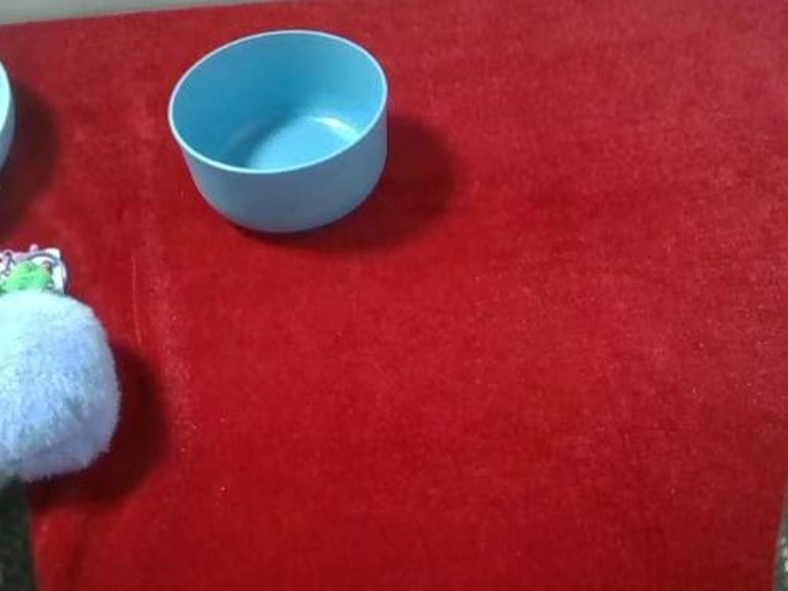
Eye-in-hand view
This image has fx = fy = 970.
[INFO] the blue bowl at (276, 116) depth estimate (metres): 0.57
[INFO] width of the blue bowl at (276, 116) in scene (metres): 0.11
